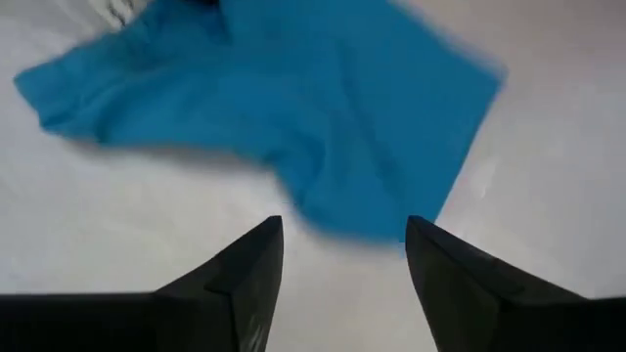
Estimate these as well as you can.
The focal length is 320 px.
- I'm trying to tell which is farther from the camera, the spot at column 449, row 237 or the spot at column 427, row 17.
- The spot at column 427, row 17.
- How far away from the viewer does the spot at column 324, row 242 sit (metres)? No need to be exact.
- 0.22 m.
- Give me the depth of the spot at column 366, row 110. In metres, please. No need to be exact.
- 0.24 m.
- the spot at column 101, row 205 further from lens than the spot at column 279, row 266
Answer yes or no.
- Yes.
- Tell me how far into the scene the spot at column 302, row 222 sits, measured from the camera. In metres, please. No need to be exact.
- 0.22 m.
